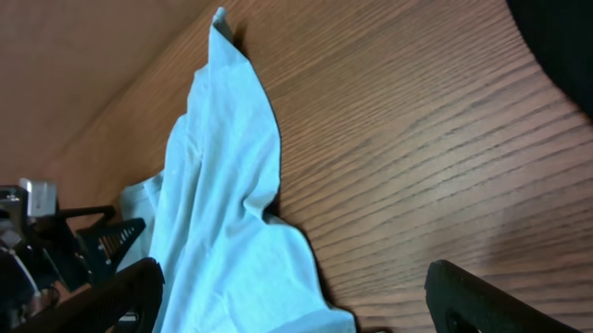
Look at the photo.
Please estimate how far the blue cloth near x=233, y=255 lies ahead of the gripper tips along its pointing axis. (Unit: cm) 18.1 centimetres.
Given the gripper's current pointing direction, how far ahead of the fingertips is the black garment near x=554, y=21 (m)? 0.138 metres.
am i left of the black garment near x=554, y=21 Yep.
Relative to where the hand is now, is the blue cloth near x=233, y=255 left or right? Left.
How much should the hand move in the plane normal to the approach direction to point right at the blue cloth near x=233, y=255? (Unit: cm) Left by 6.5 centimetres and down by 15.1 centimetres.
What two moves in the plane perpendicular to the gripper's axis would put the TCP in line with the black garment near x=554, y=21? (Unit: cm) Right by 16.4 centimetres and up by 7.6 centimetres.
